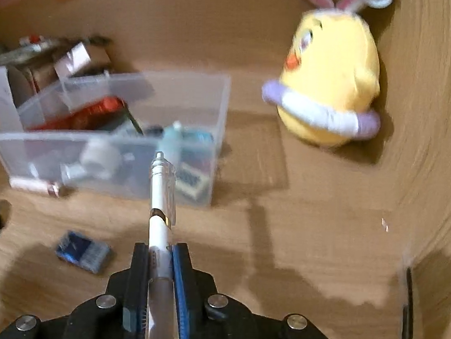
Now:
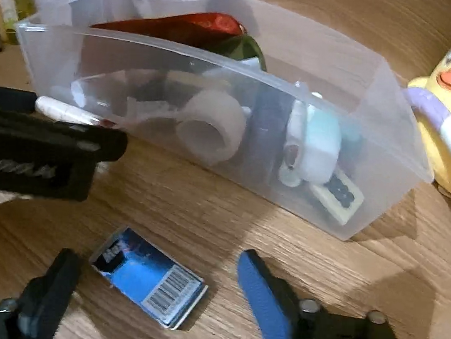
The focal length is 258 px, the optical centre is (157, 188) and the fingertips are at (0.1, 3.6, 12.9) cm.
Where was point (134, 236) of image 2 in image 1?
[74, 236]
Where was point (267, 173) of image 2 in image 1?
[143, 186]
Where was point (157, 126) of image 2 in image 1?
[80, 178]
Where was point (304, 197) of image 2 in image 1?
[172, 190]
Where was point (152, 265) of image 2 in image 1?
[84, 246]
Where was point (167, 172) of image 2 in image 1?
[90, 201]
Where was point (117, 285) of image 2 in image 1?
[68, 259]
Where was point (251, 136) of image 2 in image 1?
[130, 169]
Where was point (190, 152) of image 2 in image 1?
[100, 187]
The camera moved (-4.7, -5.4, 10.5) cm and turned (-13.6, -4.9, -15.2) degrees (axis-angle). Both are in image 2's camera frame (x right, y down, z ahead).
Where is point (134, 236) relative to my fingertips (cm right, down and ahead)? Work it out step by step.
In image 1: (74, 236)
Lens distortion: small
With the camera's turn undone = (74, 236) rotated by (13.6, 4.9, 15.2) degrees = (97, 155)
Disparity in y = 155 − 236 = -81 px
Pixels from centre = 155 − 188 = -33 px
Depth = (focal length × move down − pixels from centre × move ahead) ÷ disparity = (258 × (-5.4) − (-33) × 10.5) ÷ (-81) = (-1393.2 − (-346.5)) ÷ (-81) = -1046.7 ÷ (-81) = 12.9 cm
Right of the camera = (x − centre x) × depth ÷ focal length = (134 − 157) × 12.9 ÷ 258 = -1.1 cm
Down from the camera = (y − centre y) × depth ÷ focal length = (236 − 188) × 12.9 ÷ 258 = 2.4 cm
Offset = (right, down, depth) − fingertips = (-1.1, 2.4, 12.9) − (0.1, 3.6, 12.9) = (-1.2, -1.2, 0.0) cm
Between the fingers? maybe
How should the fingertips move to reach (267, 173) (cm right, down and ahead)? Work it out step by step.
In image 1: (143, 186)
Lens distortion: too large to triangulate
Depth ≈ 12.7 cm
Right of the camera ≈ 5.8 cm
Down from the camera ≈ -0.8 cm
Offset = (right, down, depth) − fingertips = (5.8, -0.8, 12.7) − (0.1, 3.6, 12.9) = (5.7, -4.4, -0.2) cm
Between the fingers? no
